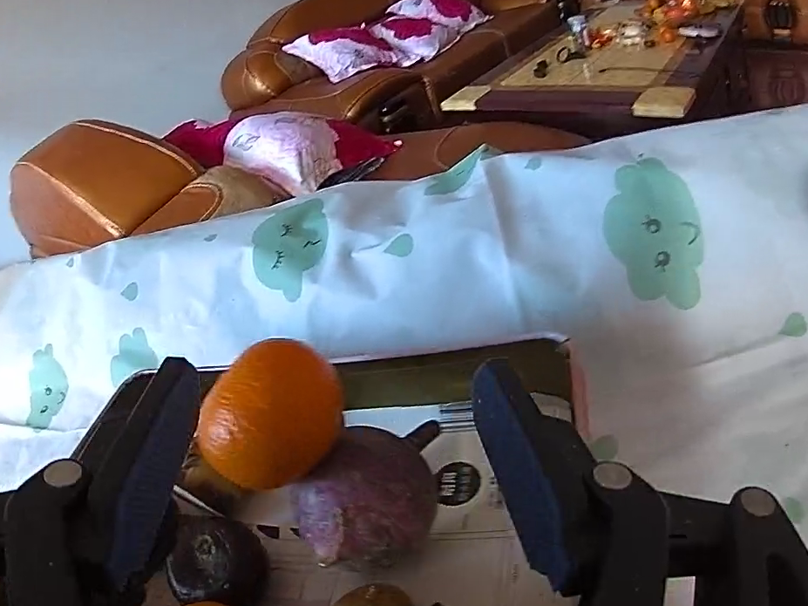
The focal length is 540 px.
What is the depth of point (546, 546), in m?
0.067
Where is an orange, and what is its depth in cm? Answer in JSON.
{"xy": [271, 417], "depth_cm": 14.4}
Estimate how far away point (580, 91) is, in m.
1.315
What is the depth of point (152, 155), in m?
1.233
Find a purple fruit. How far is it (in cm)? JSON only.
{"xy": [368, 503], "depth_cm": 14.0}
